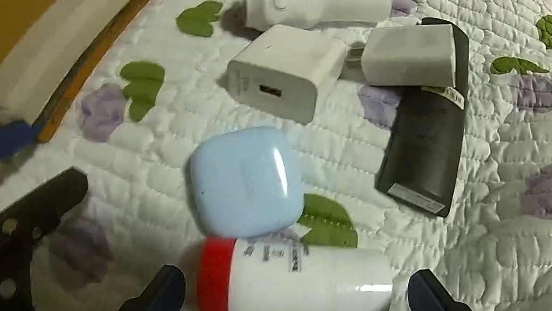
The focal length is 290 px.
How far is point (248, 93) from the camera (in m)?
0.144
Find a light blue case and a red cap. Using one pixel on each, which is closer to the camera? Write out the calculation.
Light blue case: pixel (244, 182), depth ≈ 12.5 cm
Red cap: pixel (215, 278), depth ≈ 10.1 cm
Compare the depths: 10.1 < 12.5
Answer: red cap
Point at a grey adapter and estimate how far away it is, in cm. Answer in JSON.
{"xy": [411, 55], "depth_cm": 13.6}
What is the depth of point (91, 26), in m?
0.133
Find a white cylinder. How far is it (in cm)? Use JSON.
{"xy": [312, 1], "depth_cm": 15.2}
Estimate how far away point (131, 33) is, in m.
0.164
